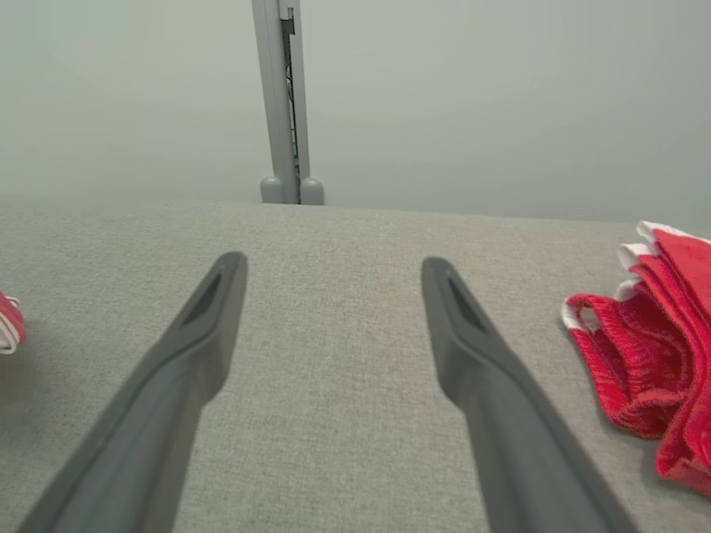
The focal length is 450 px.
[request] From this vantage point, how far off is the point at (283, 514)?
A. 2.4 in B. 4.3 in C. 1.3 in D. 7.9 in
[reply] D
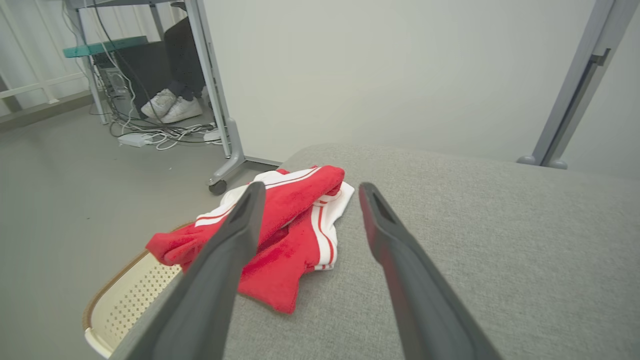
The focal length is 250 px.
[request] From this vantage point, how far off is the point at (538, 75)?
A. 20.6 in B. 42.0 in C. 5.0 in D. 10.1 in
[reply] A
